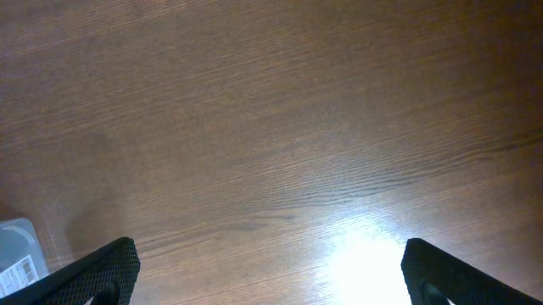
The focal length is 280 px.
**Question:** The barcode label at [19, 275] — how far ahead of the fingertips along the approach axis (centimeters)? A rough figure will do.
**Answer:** 14 centimeters.

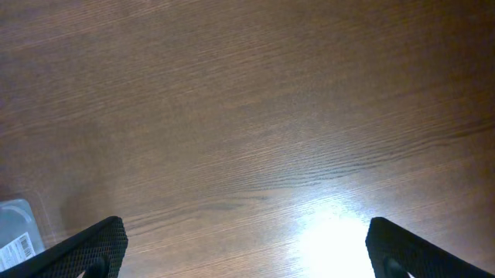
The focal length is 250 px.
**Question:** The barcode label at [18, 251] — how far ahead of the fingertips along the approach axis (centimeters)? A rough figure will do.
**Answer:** 14 centimeters.

